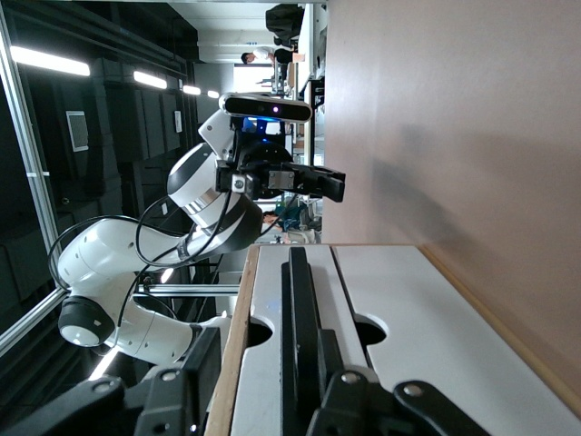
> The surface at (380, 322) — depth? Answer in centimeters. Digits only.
25.6
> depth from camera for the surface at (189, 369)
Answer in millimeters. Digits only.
124
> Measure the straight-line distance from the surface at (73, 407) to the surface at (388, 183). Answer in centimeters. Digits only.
51.2
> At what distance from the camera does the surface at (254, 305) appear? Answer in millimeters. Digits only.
279
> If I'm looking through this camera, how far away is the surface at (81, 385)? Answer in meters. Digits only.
0.109
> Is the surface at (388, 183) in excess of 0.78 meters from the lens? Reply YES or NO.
NO
